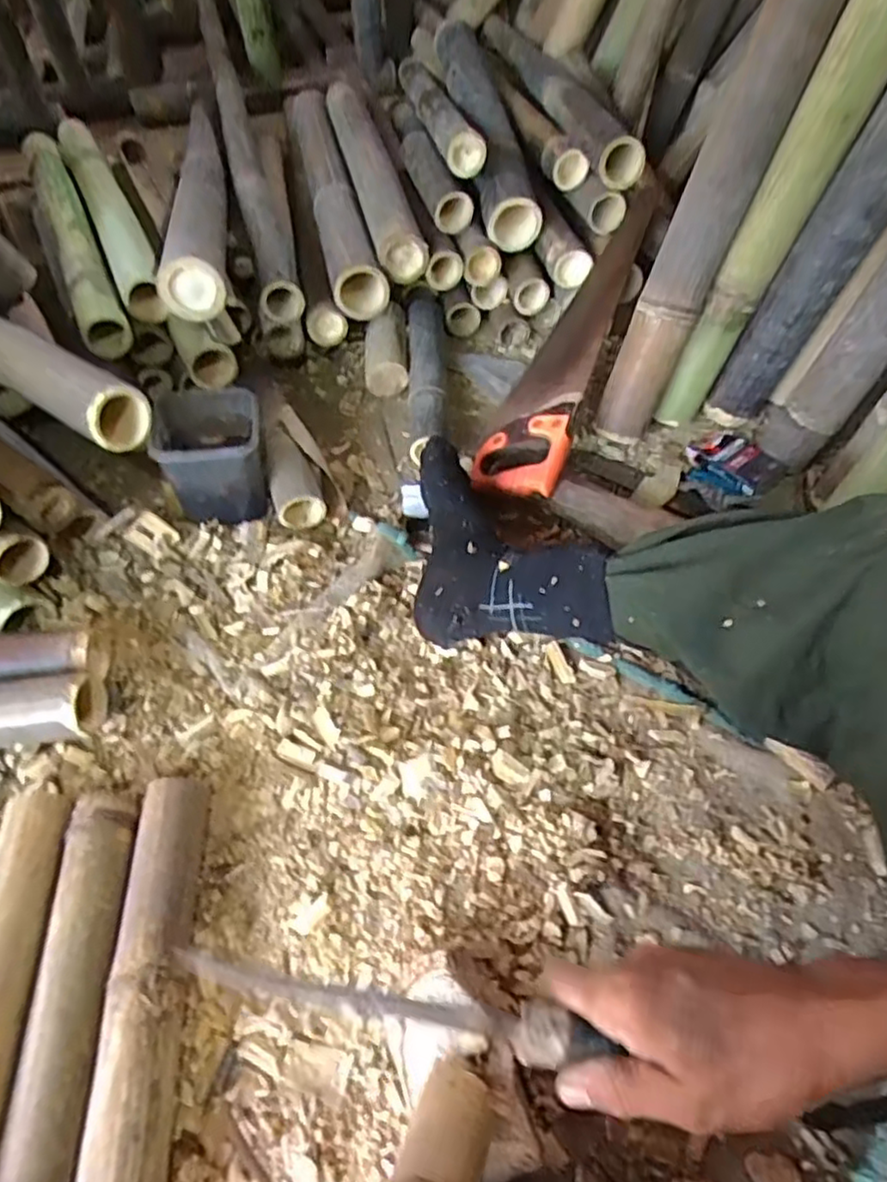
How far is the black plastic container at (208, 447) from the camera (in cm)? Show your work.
Edge pixels: (207, 390), (207, 522)
True span ~ 15.5 cm
Span in pixels = 522 - 390 = 132 px
Focal length ~ 690 px
Distance = focal length * true span / span in pixels = 690 * 15.5 / 132 = 81.0 cm
